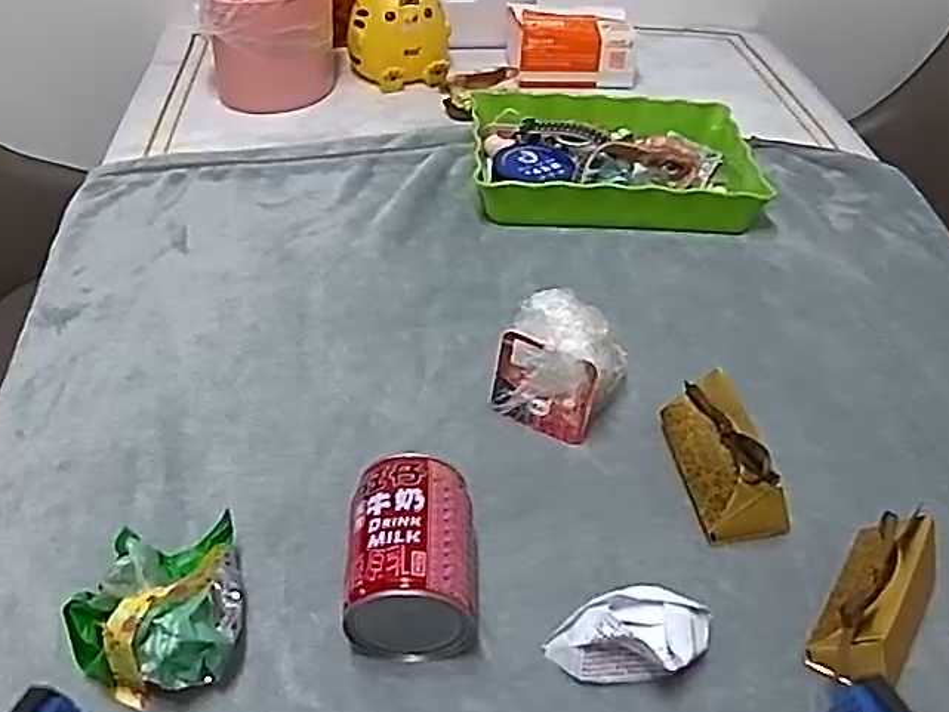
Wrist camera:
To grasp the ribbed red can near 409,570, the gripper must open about 2.5 in.
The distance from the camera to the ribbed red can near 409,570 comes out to 16.7 in.
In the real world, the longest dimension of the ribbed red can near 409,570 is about 4.1 in.
